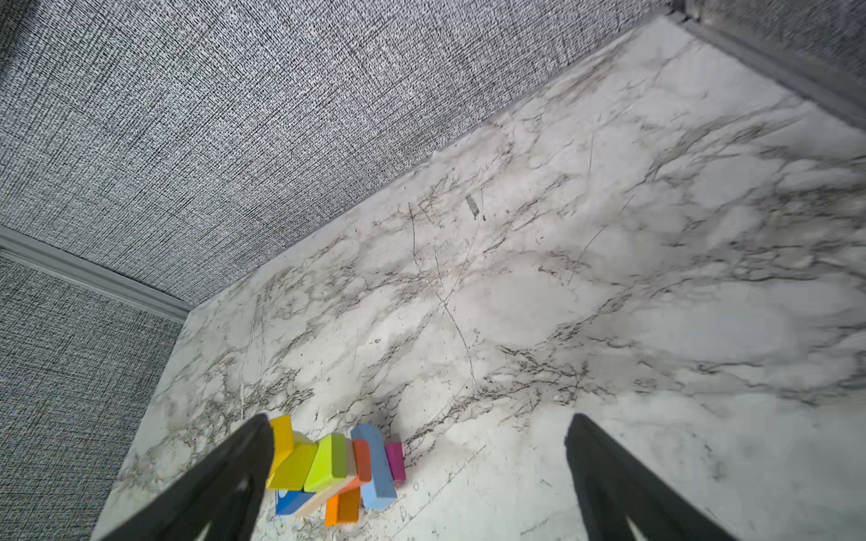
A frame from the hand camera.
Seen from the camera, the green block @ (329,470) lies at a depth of 22.3 centimetres.
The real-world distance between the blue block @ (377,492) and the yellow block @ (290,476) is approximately 7.0 centimetres.
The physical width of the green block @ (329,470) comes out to 2.7 centimetres.
